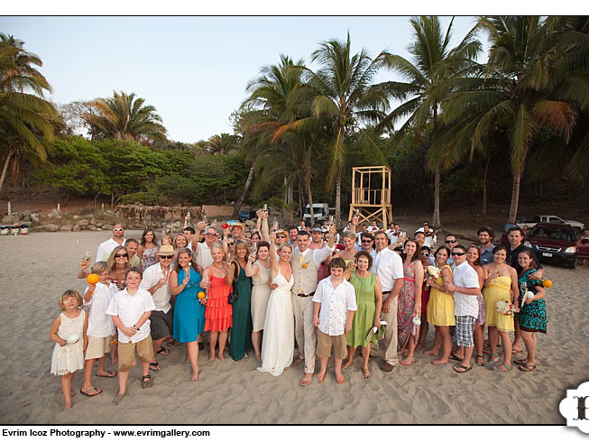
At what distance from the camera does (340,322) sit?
3749 millimetres

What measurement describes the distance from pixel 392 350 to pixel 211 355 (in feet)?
8.22

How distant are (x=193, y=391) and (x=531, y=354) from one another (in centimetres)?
435

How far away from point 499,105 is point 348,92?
738cm

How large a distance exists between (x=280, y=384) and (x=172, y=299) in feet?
5.89

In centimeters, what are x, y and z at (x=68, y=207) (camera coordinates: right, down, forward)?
(-2171, -136, 3057)

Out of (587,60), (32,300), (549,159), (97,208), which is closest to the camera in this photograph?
(32,300)

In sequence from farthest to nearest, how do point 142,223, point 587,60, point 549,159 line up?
point 142,223 > point 549,159 > point 587,60

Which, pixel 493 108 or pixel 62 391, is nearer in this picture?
pixel 62 391

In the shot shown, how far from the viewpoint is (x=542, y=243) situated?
35.1 feet

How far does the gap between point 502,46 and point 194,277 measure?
1434 cm

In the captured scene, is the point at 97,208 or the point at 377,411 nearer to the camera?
the point at 377,411

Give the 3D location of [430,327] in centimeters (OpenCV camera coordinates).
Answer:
(254, 199, 575)

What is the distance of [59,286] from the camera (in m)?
8.18

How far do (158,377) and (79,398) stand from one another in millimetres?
807

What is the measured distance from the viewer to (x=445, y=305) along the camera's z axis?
4118 millimetres

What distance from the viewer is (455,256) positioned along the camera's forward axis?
4002 millimetres

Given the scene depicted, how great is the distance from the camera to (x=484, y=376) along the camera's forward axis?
3944 mm

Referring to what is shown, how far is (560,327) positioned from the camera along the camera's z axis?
5535mm

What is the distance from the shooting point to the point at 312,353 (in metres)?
4.01

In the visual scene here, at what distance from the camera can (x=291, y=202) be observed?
78.0 ft

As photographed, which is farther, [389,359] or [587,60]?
[587,60]

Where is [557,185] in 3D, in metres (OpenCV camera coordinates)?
(20.72, -2.81, 24.02)
